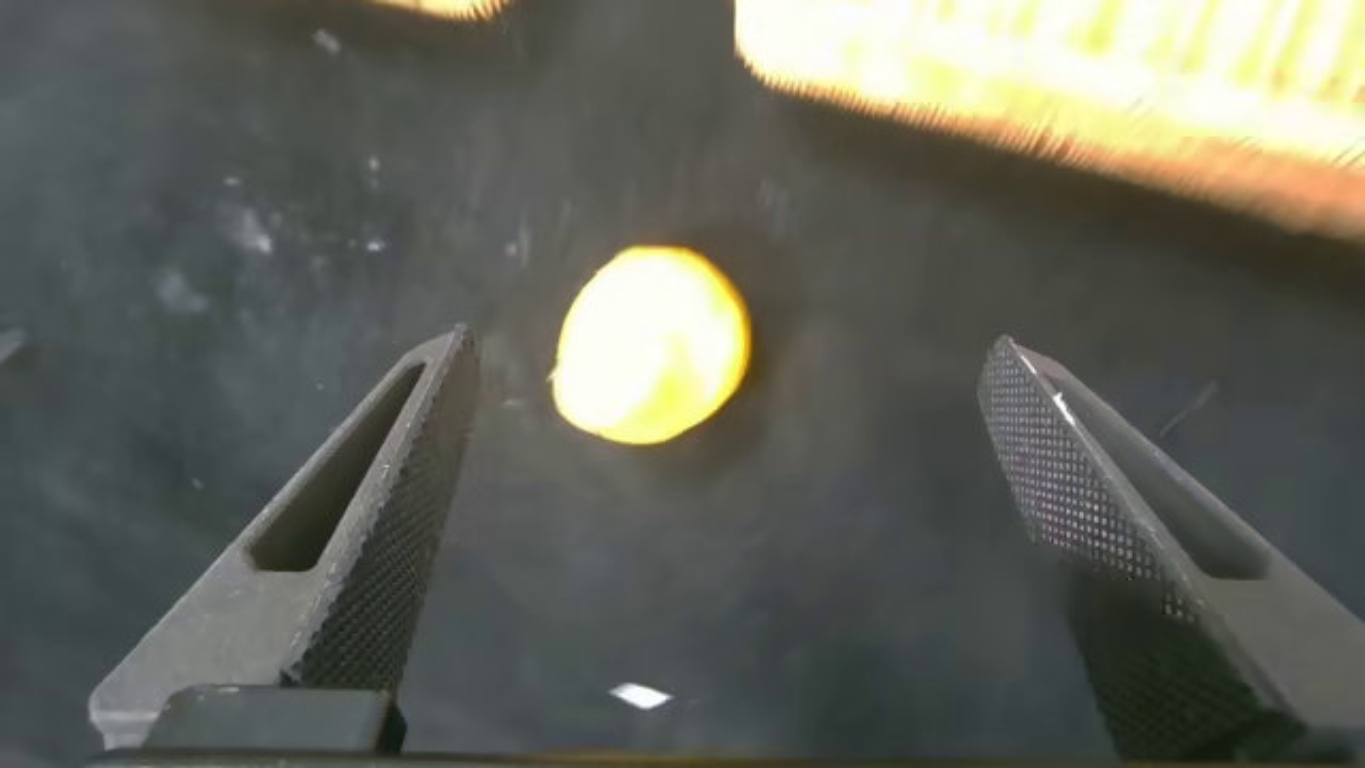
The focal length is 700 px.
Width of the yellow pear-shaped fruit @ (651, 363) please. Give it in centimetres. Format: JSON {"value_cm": 6.3}
